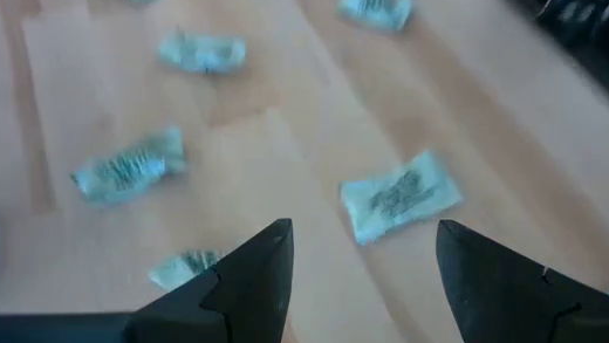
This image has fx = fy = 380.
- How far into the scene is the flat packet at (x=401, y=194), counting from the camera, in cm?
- 19.5 centimeters
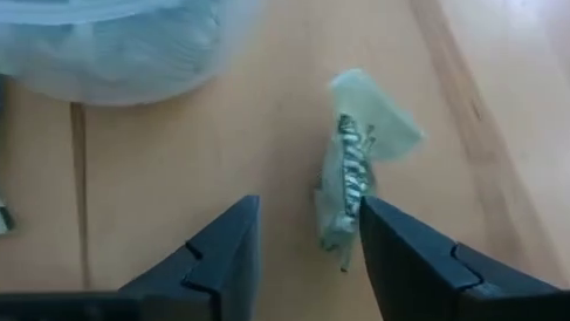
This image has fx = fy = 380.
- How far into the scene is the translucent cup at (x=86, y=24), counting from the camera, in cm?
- 5.5 centimeters
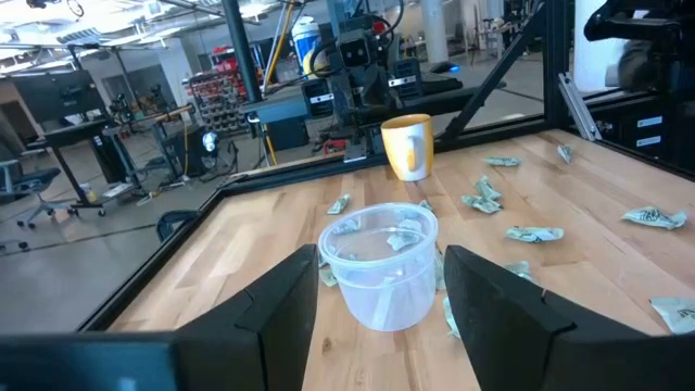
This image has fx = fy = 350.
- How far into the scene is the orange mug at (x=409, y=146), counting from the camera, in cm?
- 47.4 centimeters
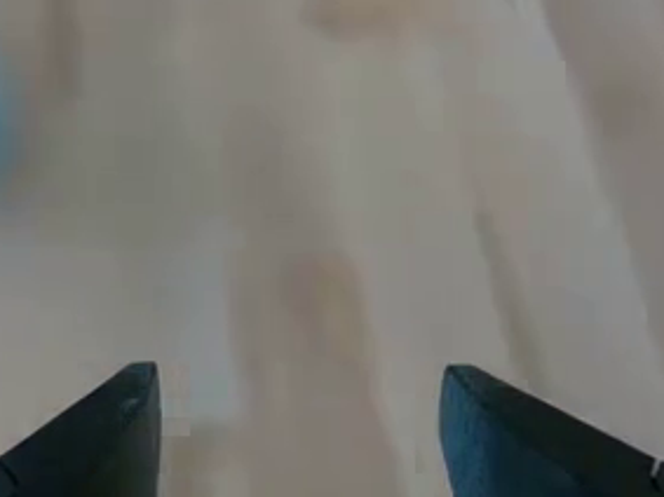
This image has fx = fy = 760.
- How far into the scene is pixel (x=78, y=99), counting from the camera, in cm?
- 27.8 centimeters
